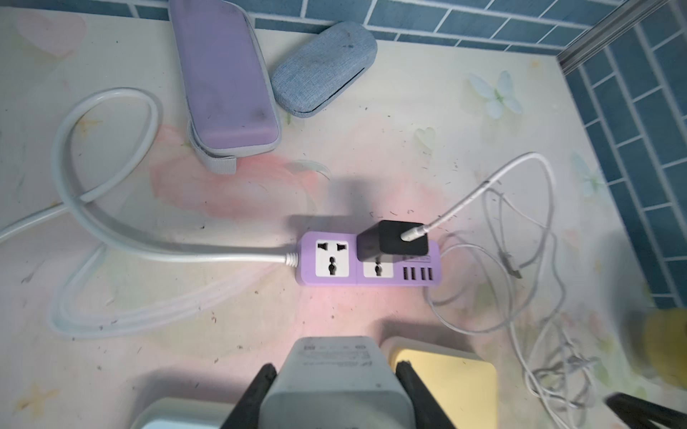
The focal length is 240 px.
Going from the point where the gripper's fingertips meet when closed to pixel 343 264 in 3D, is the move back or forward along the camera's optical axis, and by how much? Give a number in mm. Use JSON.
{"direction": "forward", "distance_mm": 141}

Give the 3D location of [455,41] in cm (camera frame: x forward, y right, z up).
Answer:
(39.7, 19.8, 29.1)

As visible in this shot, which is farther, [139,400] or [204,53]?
[204,53]

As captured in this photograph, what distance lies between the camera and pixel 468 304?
1.015ft

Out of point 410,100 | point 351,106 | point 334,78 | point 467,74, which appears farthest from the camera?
point 467,74

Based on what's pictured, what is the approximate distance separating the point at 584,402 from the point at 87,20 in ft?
2.414

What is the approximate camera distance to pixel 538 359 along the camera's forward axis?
1.073ft

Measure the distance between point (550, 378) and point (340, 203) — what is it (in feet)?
1.196

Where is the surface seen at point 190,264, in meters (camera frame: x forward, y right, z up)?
(0.222, -0.134, -0.030)

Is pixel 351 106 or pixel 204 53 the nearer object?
pixel 204 53

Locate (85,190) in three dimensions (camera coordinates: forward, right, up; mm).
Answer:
(209, -217, 33)

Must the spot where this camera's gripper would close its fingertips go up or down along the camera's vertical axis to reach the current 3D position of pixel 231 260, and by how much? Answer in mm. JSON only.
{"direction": "up", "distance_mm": 22}

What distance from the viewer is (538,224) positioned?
38.1 cm

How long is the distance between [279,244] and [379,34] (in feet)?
1.055

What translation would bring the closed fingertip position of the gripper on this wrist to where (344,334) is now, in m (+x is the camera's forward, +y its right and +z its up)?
(0.157, 0.009, -0.053)

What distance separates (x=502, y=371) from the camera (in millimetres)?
306

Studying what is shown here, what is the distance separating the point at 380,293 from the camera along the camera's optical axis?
274mm

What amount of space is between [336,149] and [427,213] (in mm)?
141

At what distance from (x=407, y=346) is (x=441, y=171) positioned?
225 millimetres

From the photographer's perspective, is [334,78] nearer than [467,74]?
Yes

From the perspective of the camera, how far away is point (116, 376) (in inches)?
7.52

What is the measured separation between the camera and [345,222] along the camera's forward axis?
278mm

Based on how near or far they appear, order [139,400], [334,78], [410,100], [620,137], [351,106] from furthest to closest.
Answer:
[620,137] → [410,100] → [351,106] → [334,78] → [139,400]

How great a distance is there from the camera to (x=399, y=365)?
89mm

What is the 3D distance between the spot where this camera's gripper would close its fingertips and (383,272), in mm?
159

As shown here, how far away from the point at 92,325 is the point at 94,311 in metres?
0.011

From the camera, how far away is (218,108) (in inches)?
8.67
